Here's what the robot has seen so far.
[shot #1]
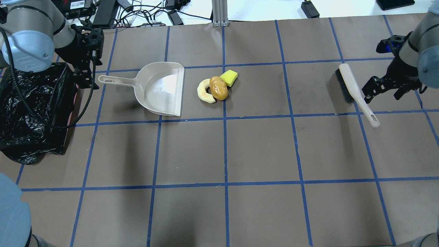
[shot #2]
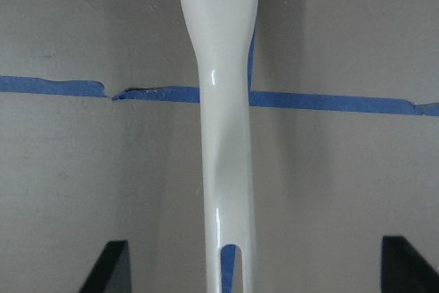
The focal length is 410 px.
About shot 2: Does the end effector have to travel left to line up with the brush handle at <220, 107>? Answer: Yes
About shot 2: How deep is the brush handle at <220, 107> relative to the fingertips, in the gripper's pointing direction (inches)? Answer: Approximately 1.3 inches
